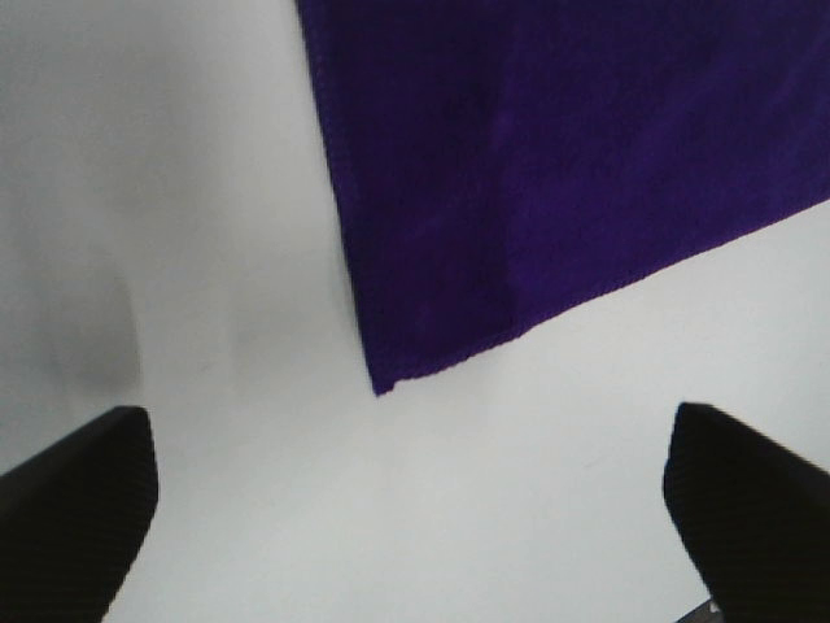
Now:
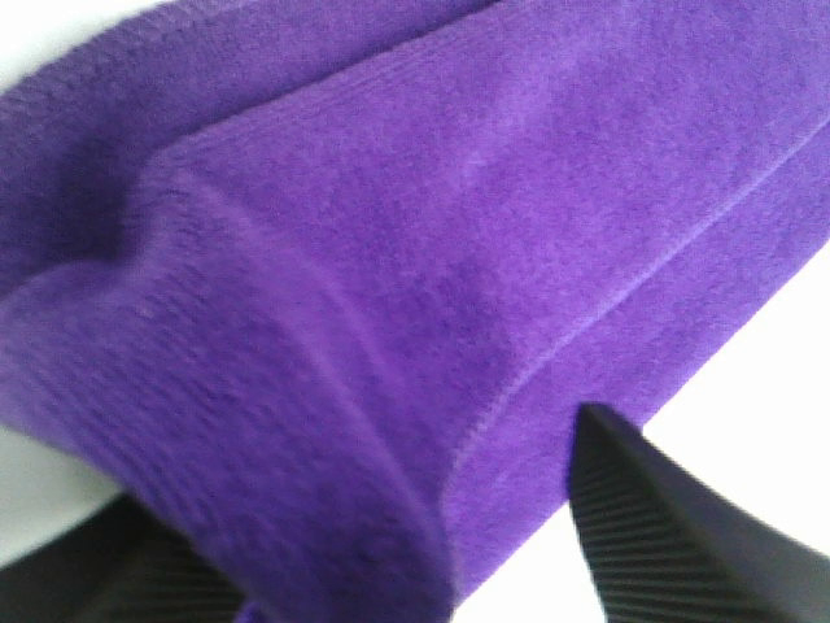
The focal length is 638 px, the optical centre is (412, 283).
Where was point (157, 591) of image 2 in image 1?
on the gripper
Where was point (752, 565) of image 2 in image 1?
on the gripper
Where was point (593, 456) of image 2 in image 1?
on the gripper
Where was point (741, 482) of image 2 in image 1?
out of view
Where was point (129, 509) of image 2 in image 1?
on the gripper
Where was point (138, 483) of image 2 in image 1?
on the gripper
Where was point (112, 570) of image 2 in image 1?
on the gripper
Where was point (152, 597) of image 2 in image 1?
on the gripper
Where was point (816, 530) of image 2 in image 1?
out of view
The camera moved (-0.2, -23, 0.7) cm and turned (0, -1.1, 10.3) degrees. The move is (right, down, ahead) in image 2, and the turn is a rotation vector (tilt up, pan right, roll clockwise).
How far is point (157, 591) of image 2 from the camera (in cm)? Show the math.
Same point in image 1: it moves with the camera, so can't triangulate
Depth by eye ≈ 7.4 cm
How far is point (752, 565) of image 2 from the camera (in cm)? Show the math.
Same point in image 1: it moves with the camera, so can't triangulate
Depth by eye ≈ 7.0 cm
